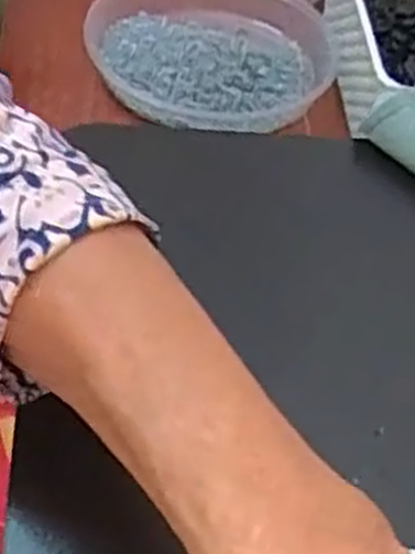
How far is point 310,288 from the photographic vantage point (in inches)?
20.66

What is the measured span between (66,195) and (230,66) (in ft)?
2.08

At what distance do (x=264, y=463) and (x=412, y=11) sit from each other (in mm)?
728

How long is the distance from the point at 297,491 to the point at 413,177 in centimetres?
28.7

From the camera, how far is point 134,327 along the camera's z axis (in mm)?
250

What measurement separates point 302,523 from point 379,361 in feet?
1.11

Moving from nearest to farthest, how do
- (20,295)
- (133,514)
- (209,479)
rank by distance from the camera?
(209,479)
(20,295)
(133,514)

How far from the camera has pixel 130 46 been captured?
2.942 feet

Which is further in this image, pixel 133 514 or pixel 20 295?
pixel 133 514

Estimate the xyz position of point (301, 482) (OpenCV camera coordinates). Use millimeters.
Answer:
(23, 51, 212)

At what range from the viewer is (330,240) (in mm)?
500

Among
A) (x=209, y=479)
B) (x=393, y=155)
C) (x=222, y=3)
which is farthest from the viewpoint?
(x=222, y=3)

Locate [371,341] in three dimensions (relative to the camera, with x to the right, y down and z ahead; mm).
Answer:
(100, 40, 527)

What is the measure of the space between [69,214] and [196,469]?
0.293 ft

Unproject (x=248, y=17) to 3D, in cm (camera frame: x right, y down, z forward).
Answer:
(4.4, -27.4, 99.1)

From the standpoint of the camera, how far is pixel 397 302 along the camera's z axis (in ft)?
1.66

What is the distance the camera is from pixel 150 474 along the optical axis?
0.728 ft

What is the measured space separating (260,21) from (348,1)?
12.7 centimetres

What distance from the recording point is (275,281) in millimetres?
534

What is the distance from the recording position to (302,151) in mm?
483

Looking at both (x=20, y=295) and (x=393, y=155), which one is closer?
(x=20, y=295)

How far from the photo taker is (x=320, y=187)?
0.48 m
